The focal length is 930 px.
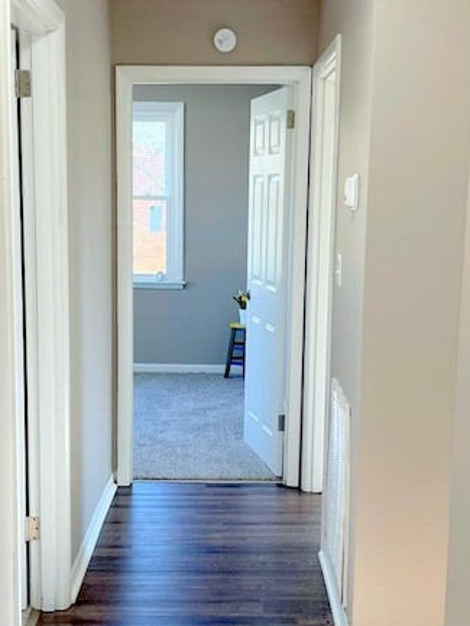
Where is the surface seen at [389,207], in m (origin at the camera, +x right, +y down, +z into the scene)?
(0.46, -0.31, 2.81)

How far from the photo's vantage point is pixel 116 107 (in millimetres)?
4528

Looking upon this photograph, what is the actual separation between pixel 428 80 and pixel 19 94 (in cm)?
127

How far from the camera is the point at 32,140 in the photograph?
9.89 feet

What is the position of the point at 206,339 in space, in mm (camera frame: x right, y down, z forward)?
(-241, 218, 7728)

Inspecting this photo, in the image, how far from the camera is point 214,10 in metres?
4.49

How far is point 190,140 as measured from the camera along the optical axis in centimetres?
750

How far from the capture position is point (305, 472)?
186 inches

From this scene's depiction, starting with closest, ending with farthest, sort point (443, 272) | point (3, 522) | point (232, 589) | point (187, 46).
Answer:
point (3, 522)
point (443, 272)
point (232, 589)
point (187, 46)

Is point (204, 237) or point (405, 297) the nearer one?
point (405, 297)

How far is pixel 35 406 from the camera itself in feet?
10.4

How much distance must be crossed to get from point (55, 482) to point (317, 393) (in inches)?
69.2

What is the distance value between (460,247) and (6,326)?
1.37 m

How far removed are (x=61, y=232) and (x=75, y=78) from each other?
25.1 inches

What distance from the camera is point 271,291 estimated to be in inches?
196

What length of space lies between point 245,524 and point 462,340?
278cm

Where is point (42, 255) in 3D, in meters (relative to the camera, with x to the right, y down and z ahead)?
(-0.64, -0.19, 3.10)

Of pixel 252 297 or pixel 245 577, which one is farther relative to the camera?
pixel 252 297

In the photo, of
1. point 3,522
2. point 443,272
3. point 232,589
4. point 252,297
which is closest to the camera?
point 3,522

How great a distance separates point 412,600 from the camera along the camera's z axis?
2984 millimetres

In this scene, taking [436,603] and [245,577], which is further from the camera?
[245,577]

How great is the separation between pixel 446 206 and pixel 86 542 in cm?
200

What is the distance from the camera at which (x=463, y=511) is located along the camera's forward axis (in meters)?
1.63
